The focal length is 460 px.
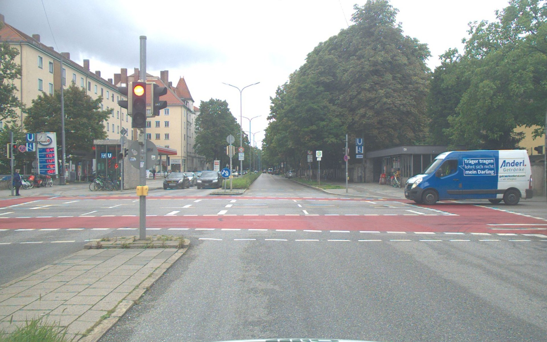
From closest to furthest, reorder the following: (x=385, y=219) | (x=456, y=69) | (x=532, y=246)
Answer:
(x=532, y=246), (x=385, y=219), (x=456, y=69)

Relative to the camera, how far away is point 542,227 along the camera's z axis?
12.6 m

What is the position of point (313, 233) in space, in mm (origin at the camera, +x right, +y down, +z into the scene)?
(873, 1530, 11334)

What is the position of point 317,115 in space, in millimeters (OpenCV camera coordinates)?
(4172, -5272, 48378)

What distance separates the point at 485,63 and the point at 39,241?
2534 centimetres

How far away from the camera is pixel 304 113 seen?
46084 millimetres

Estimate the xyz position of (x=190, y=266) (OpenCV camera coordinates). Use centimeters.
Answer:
(-139, 147, 727)

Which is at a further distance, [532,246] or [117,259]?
[532,246]

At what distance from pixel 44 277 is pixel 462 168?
19209 millimetres

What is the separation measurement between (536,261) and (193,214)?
36.3ft

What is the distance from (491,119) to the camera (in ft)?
96.8

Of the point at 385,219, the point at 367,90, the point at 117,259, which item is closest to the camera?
the point at 117,259

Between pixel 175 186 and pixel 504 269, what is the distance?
34.8 meters

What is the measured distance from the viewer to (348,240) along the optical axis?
10212 millimetres

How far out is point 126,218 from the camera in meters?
15.0

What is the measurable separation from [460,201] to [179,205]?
1419cm

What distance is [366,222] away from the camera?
44.5 feet

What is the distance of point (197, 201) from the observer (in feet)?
73.1

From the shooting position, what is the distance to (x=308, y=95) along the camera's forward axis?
153 ft

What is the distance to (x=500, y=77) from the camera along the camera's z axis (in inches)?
1019

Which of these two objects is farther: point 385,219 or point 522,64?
point 522,64

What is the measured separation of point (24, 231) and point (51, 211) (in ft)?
20.3

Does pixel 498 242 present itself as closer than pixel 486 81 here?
Yes
